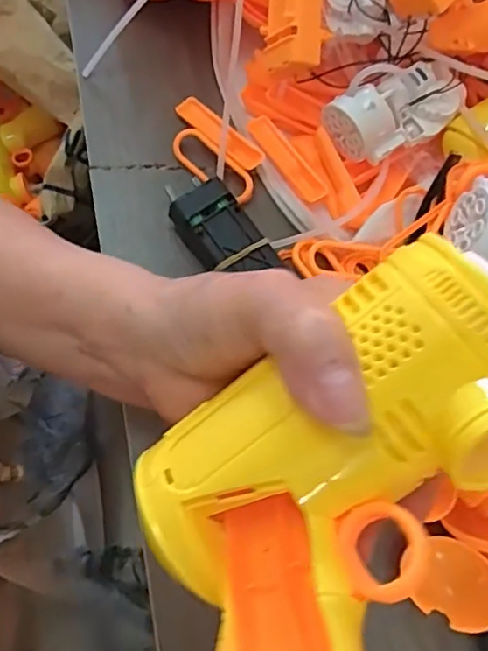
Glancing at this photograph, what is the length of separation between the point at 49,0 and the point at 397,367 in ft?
1.782

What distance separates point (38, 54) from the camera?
0.484m

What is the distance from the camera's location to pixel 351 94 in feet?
1.001

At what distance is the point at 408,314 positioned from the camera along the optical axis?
0.165 m

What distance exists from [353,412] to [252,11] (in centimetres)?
26.3

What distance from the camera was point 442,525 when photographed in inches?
11.16

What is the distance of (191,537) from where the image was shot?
18.1 cm

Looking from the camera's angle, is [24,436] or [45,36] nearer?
[24,436]

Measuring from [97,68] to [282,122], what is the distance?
4.55 inches

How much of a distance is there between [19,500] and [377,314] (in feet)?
0.669

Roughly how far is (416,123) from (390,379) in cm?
20.0

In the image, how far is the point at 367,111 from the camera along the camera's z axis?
30.0 cm

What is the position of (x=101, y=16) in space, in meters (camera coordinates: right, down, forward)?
(-0.091, -0.196, 0.353)

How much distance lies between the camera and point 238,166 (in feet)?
1.082

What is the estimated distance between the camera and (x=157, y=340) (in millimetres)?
205

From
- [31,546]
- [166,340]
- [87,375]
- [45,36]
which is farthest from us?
[45,36]

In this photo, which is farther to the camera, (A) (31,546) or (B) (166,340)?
(A) (31,546)

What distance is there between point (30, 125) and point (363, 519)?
1.972 ft

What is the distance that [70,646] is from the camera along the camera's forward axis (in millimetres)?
304

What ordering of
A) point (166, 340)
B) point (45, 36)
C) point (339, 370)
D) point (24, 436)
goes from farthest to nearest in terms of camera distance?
point (45, 36) > point (24, 436) > point (166, 340) > point (339, 370)

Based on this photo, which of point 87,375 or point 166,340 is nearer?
point 166,340

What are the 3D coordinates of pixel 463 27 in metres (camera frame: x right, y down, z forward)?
(0.109, -0.149, 0.297)

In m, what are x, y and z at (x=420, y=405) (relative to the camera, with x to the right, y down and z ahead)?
(0.046, 0.021, 0.164)
